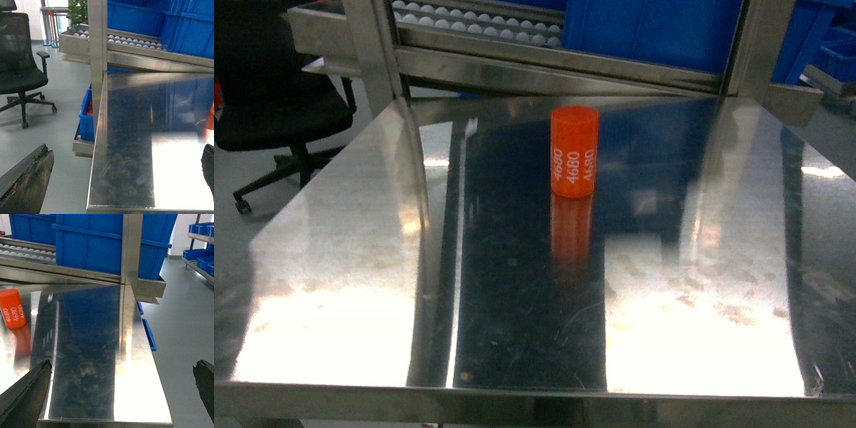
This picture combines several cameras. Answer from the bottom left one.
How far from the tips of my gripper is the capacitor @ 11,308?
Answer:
About 37.9 cm straight-line.
